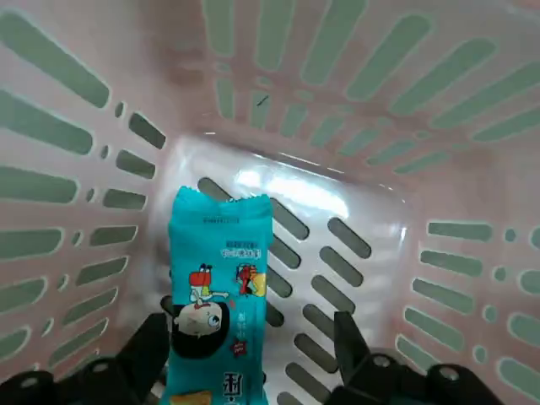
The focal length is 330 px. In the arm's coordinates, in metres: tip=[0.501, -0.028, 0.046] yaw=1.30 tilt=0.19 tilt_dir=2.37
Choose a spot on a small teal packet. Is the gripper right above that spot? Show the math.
Small teal packet: pixel (218, 294)
Spot straight below the gripper: (252, 314)
Gap right in the picture ≈ -0.016 m
Gap up in the picture ≈ 0.010 m
Picture right, in the arm's axes = (cos(yaw), sin(yaw)) = (cos(1.30), sin(1.30)) = (0.267, 0.964)
Picture up, in the arm's axes = (-sin(yaw), cos(yaw)) = (-0.964, 0.267)
Move = gap right × picture right + gap up × picture up = -0.016 × (0.267, 0.964) + 0.010 × (-0.964, 0.267) = (-0.014, -0.013) m
New position = tip + move = (0.501, -0.028) + (-0.014, -0.013) = (0.487, -0.041) m
Length of the move = √((-0.014)² + (-0.013)²) = 0.019 m
Lined up (within 0.02 m)? 0.019 < 0.02, so yes
